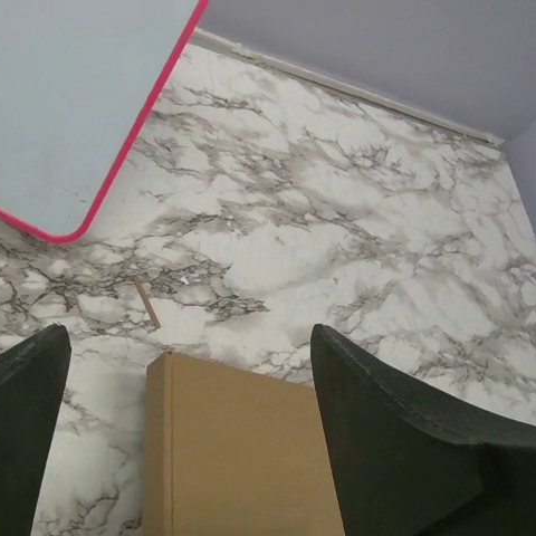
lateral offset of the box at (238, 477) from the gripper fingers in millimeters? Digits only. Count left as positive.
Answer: -25
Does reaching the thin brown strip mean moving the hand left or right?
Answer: left
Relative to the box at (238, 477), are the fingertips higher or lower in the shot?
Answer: higher
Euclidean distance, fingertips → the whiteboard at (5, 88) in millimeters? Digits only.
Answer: 266
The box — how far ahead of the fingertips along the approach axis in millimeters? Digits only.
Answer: 23
